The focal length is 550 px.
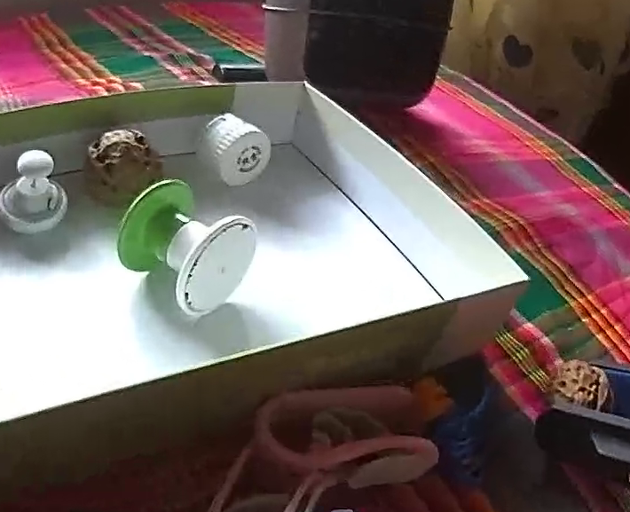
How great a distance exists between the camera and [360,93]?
325 millimetres

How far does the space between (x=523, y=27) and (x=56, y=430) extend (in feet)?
2.68

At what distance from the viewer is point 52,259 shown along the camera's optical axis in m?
0.17

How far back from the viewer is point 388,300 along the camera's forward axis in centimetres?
19.8

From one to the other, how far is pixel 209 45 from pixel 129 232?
0.959 ft

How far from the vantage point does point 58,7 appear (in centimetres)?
49.7

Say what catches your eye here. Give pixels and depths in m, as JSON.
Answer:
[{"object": "shallow box", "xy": [69, 421], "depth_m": 0.097}, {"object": "walnut", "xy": [577, 379], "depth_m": 0.161}, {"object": "small blue clip", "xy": [464, 439], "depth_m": 0.140}, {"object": "white knob", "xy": [34, 195], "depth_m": 0.171}, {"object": "white cap", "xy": [233, 148], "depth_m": 0.217}, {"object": "green-and-white spool", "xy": [189, 244], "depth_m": 0.154}]

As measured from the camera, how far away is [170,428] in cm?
11.7

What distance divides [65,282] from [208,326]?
0.05m

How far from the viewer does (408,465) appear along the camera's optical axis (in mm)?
133

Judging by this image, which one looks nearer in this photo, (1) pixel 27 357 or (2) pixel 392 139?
(1) pixel 27 357

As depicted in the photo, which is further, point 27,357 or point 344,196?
point 344,196

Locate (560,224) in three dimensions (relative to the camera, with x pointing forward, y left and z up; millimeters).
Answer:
(296, -142, 25)

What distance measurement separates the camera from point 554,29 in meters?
0.73

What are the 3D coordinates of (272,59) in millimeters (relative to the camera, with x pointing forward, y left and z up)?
(308, 20, 116)

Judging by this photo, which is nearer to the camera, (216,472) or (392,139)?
(216,472)

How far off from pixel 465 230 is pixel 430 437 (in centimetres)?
8.0

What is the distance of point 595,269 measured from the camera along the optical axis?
27.0 centimetres
